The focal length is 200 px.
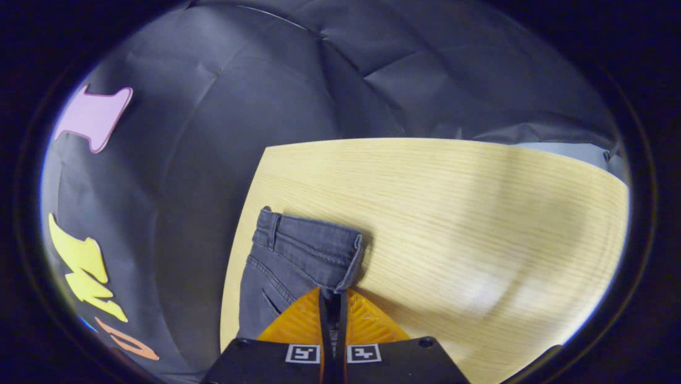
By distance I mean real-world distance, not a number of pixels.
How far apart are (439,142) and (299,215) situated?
163 mm

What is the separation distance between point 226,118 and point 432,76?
0.604 m

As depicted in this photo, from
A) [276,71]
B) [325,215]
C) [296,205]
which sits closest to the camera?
[325,215]

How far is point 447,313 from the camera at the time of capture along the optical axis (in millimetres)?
80

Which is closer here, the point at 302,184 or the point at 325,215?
the point at 325,215

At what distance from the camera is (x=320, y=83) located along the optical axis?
0.429 meters

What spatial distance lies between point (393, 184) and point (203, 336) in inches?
26.72

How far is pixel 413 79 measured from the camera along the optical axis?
0.509 m

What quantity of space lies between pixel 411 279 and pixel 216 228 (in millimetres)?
413

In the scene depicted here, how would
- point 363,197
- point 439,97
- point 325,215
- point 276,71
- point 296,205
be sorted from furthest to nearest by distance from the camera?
1. point 439,97
2. point 276,71
3. point 296,205
4. point 325,215
5. point 363,197

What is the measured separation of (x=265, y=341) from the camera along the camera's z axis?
5.7 centimetres

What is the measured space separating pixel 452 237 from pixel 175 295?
545 mm

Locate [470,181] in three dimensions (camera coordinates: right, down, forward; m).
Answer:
(0.078, -0.009, 0.100)

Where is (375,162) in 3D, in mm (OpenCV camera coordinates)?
(29, -28, 160)

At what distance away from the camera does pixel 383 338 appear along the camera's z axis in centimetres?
6.8

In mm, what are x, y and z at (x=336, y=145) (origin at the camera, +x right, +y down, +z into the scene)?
(-4, -58, 209)

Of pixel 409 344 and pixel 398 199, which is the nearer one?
pixel 409 344

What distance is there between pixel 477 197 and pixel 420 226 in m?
0.042

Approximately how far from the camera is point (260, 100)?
37.6 centimetres

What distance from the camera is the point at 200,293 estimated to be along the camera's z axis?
33.1 cm

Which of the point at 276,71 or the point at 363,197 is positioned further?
the point at 276,71

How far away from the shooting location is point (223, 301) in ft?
1.166

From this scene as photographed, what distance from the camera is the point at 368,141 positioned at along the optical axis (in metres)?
0.175
